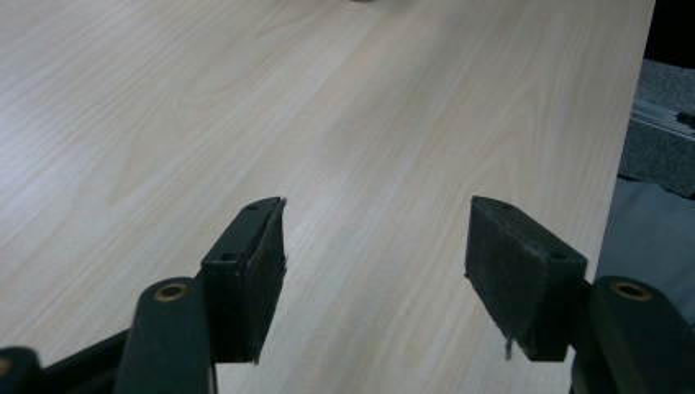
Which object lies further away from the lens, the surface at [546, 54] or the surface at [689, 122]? The surface at [689, 122]
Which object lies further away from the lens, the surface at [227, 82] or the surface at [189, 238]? The surface at [227, 82]
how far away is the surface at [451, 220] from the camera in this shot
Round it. 19 centimeters
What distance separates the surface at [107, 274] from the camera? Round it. 17 centimeters
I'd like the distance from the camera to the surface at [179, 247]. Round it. 18 centimeters
